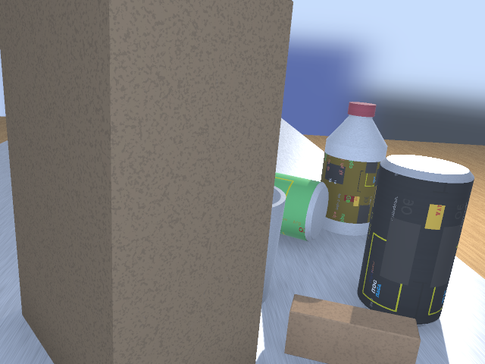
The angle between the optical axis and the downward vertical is 73°.
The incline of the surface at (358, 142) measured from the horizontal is 53°.
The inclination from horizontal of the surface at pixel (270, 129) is 90°.
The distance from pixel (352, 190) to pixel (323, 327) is 23.0cm.
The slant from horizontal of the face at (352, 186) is 90°.
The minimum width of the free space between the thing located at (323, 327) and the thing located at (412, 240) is 3.7cm.
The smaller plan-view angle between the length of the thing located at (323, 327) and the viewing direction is 77°.
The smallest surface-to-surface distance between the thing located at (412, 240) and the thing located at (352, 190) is 10.8cm.
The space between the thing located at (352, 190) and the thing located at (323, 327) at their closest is 20.4cm.
